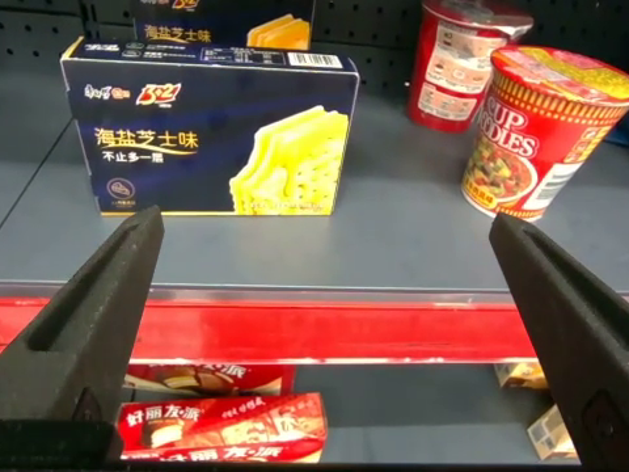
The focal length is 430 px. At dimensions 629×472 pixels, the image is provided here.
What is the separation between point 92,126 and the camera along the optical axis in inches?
9.09

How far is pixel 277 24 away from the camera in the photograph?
1.244 ft

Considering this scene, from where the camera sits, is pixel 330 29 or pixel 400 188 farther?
pixel 330 29

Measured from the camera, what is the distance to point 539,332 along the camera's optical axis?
0.10 m

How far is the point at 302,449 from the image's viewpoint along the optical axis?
0.49 m

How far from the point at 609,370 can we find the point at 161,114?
22.7 centimetres

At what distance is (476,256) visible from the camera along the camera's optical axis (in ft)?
0.98

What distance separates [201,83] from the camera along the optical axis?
22.6cm

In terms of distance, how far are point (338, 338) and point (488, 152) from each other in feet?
0.57

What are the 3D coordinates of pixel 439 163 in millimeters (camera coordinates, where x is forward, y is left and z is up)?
(384, -111, 65)

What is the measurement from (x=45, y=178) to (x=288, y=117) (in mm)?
186

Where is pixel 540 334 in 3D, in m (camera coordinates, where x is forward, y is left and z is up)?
(0.101, -0.053, -0.023)

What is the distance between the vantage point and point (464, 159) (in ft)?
1.30

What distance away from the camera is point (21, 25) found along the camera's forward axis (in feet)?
1.27

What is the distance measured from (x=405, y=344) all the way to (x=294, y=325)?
0.07 meters

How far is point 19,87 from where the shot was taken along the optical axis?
1.287 ft

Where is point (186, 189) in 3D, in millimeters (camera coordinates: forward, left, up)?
(269, 82, 30)

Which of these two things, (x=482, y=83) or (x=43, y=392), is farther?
(x=482, y=83)

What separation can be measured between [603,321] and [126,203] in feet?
0.85

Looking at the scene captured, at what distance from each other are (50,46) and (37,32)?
15 millimetres

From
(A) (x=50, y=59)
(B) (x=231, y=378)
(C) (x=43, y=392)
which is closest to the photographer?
(C) (x=43, y=392)

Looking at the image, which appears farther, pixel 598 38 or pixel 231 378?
pixel 231 378

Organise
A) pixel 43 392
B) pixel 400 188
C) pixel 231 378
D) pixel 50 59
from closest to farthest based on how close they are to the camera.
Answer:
pixel 43 392
pixel 400 188
pixel 50 59
pixel 231 378
